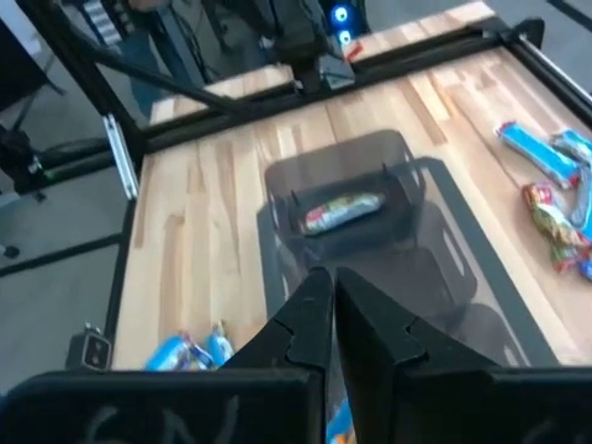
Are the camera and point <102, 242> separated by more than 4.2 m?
nope

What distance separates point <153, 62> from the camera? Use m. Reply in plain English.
From where the picture was taken, point <153, 62> is about 1.82 m away.

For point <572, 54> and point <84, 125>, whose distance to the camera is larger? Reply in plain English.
Measured from the camera, the farther of point <572, 54> and point <84, 125> is point <84, 125>.

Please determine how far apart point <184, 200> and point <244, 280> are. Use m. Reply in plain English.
The distance separating point <184, 200> and point <244, 280> is roughly 0.22 m.

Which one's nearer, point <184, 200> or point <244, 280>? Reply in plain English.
For point <184, 200> versus point <244, 280>, closer to the camera is point <244, 280>.

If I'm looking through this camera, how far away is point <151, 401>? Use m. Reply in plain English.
The z-distance from the camera to point <151, 401> is 0.03 m.

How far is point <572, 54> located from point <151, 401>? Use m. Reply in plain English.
Taking depth into account, point <572, 54> and point <151, 401> are 2.51 m apart.

